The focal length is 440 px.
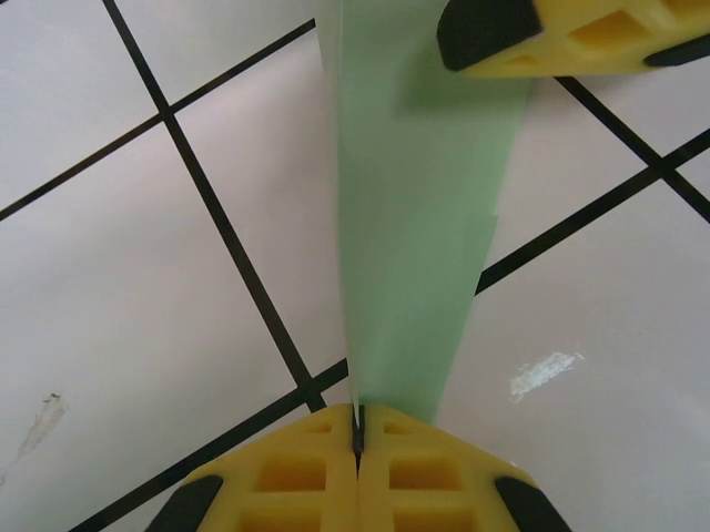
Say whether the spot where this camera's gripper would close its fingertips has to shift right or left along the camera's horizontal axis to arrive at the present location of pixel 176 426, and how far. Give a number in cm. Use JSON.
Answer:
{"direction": "left", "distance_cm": 4.5}

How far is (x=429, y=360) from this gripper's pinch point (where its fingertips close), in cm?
2.2

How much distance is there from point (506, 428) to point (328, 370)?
41 mm

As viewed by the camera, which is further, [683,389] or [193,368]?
[193,368]

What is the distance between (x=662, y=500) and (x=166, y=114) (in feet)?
0.533

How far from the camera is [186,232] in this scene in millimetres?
124

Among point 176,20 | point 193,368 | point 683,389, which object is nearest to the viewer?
point 683,389

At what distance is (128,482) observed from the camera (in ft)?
0.343

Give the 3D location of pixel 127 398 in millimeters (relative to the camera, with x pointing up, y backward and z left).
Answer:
(-33, -112, 58)

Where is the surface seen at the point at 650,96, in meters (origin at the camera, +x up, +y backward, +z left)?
(0.044, -0.111, -0.076)

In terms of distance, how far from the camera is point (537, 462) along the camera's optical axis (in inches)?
3.54

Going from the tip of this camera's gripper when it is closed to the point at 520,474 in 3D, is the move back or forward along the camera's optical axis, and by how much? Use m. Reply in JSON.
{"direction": "back", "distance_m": 0.029}

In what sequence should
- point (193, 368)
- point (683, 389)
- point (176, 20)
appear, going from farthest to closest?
1. point (176, 20)
2. point (193, 368)
3. point (683, 389)

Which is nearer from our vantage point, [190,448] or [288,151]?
[190,448]

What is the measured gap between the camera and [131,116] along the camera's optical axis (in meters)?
0.143

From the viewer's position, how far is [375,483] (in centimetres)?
6.2

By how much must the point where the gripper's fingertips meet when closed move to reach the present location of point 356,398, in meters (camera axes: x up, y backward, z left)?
(0.006, -0.001, 0.001)

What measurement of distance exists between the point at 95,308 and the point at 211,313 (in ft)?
0.117

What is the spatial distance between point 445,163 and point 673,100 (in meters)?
0.059

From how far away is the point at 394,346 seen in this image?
0.103 meters

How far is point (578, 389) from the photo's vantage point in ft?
0.305

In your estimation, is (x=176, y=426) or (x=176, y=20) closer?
(x=176, y=426)

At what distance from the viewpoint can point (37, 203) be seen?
139 millimetres

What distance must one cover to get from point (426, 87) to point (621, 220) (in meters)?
0.060

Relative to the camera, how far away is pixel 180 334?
11.4 cm

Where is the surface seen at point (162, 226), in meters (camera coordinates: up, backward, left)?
(0.012, -0.126, 0.055)

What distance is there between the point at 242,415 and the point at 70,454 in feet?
0.153
